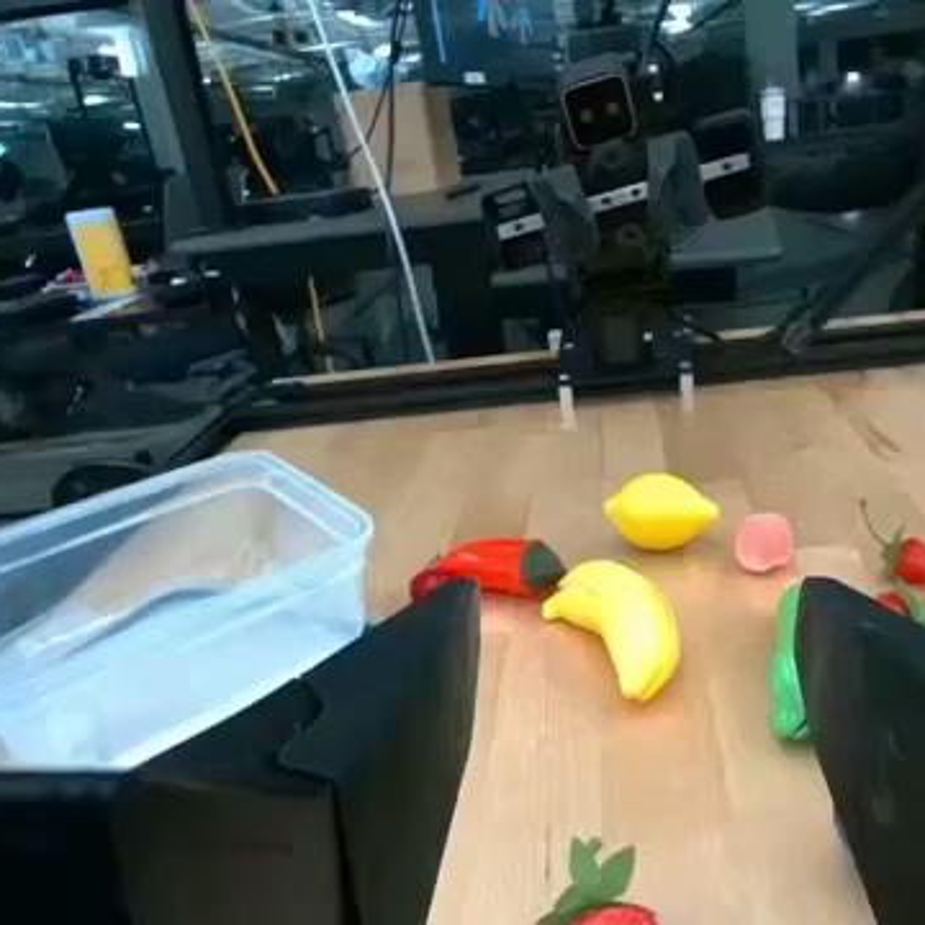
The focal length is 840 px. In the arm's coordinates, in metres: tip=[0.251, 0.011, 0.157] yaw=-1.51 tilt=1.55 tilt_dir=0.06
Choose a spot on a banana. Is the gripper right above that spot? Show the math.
Banana: pixel (615, 625)
Spot straight below the gripper: below the picture
Error right in the picture ≈ -0.005 m
Error up in the picture ≈ 0.230 m
Picture right, in the arm's axes = (cos(yaw), sin(yaw)) = (cos(-1.51), sin(-1.51)) = (0.061, -0.998)
Picture up, in the arm's axes = (-sin(yaw), cos(yaw)) = (0.998, 0.061)
Move = error right · picture right + error up · picture up = -0.005 · (0.061, -0.998) + 0.230 · (0.998, 0.061) = (0.229, 0.019) m
Target = tip + move = (0.251, 0.011) + (0.229, 0.019) = (0.480, 0.030) m
Distance to move = √(0.229² + 0.019²) = 0.230 m
Lined up (within 0.02 m)? 0.230 ≥ 0.02, so no
